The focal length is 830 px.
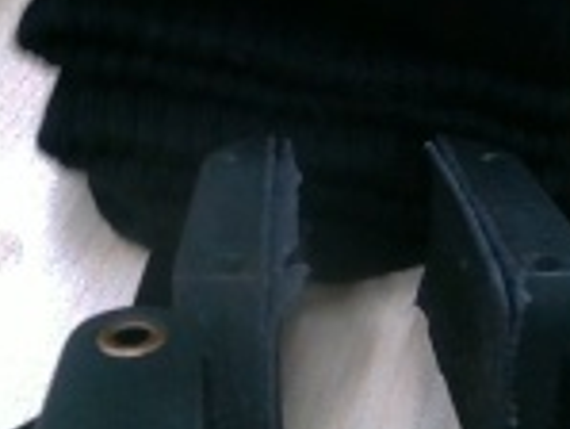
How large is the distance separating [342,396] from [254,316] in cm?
4.9

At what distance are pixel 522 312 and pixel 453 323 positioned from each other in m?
0.018

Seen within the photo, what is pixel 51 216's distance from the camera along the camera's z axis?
116 millimetres

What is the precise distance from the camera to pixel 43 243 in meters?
0.114

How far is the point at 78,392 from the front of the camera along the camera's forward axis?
0.063 m

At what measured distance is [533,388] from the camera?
74mm

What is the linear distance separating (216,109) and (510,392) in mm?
42

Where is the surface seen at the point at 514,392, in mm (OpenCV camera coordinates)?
(20, 15, 74)

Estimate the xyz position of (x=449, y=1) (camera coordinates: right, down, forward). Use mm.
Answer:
(17, -22, 85)

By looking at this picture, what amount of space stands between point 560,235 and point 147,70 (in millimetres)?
45

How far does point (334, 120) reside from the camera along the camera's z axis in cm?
9.2

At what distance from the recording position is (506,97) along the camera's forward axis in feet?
0.298

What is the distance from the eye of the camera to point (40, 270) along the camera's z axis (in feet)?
0.370

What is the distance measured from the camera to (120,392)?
63 mm

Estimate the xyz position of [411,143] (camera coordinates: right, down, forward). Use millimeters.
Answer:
(14, -8, 94)

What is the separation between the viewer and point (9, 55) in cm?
12.5

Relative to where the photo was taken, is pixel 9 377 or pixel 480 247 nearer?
pixel 480 247

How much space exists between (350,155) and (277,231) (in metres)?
0.017

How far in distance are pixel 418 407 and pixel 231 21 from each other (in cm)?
6.0
